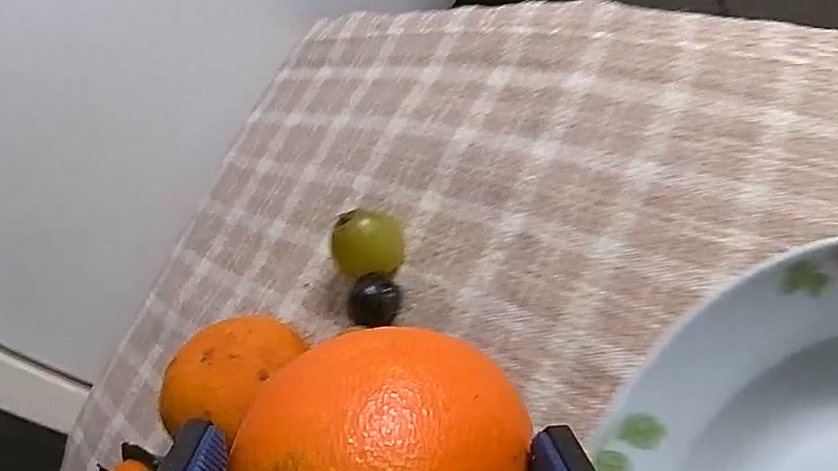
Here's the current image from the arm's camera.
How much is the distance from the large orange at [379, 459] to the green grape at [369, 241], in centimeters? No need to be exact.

17 cm

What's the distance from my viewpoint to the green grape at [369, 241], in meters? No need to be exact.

0.27 m

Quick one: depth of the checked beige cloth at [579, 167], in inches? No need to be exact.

9 in

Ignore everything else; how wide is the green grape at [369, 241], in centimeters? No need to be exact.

3 cm

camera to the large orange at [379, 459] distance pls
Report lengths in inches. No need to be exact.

4 in

